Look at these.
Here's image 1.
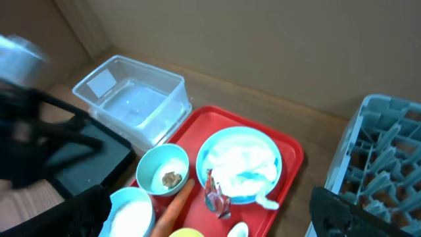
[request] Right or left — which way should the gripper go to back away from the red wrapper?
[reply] Left
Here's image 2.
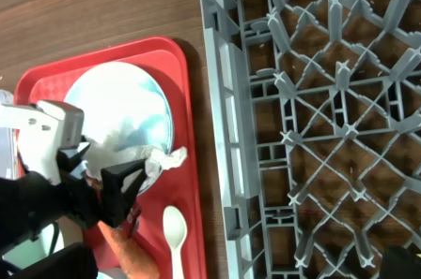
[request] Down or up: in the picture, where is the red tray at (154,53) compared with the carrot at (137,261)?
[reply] Up
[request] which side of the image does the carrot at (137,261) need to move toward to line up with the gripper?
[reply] Right
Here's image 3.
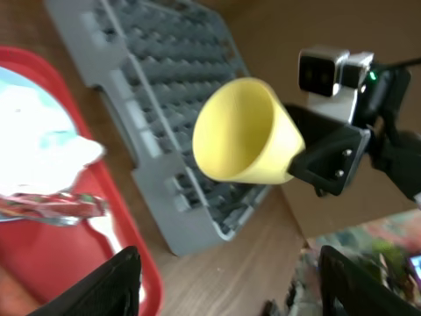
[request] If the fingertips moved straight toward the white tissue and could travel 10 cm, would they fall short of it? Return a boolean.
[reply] True
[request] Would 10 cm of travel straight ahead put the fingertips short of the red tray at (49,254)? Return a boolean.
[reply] True
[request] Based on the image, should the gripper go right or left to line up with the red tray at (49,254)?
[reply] Left
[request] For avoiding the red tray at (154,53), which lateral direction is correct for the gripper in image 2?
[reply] Right
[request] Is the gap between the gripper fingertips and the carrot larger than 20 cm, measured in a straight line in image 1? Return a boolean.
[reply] True
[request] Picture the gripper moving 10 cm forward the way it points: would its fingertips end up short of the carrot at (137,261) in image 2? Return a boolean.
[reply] True
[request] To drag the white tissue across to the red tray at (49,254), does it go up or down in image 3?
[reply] Down
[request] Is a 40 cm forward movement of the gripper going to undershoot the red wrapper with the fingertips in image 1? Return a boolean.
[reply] False
